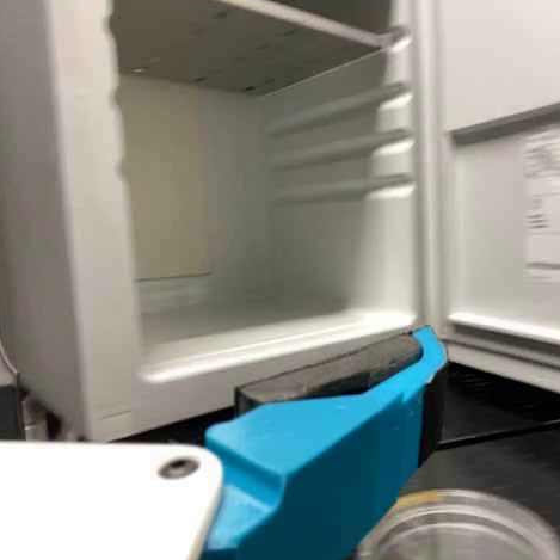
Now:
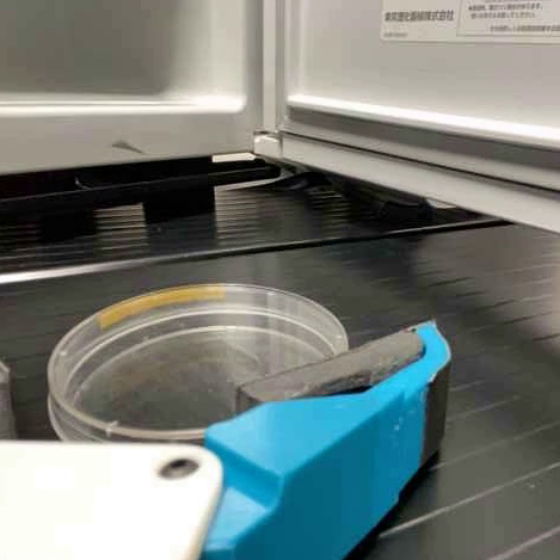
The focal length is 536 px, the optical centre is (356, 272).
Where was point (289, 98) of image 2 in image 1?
[449, 316]
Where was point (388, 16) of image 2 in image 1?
[532, 265]
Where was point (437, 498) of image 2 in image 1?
out of view
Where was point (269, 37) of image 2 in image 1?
[431, 273]
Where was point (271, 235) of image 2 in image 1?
[448, 433]
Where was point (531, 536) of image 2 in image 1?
out of view
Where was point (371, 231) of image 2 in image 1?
[531, 423]
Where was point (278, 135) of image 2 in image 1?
[441, 344]
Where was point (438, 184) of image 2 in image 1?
out of view
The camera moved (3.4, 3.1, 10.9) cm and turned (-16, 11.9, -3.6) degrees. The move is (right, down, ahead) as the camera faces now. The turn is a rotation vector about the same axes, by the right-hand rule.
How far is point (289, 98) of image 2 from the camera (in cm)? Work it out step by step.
Match in image 1: (449, 316)
Lens distortion: small
Corrected for the turn = (449, 316) rotated by (16, -11.9, 3.6) degrees = (338, 167)
Disparity in y = 167 - 98 = 69 px
Pixels from centre = 167 - 272 = -105 px
Depth = (focal length * move down - pixels from centre * move ahead) / disparity = (536 * 3.1 - (-105) * 10.9) / 69 = (1661.6 - (-1144.5)) / 69 = 2806.1 / 69 = 40.7 cm
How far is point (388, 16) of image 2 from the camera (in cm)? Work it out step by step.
Match in image 1: (532, 265)
Lens distortion: small
Corrected for the turn = (532, 265) rotated by (16, -11.9, 3.6) degrees = (424, 122)
Disparity in y = 122 - 16 = 106 px
Pixels from centre = 122 - 272 = -150 px
Depth = (focal length * move down - pixels from centre * move ahead) / disparity = (536 * 3.1 - (-150) * 10.9) / 106 = (1661.6 - (-1635)) / 106 = 3296.6 / 106 = 31.1 cm
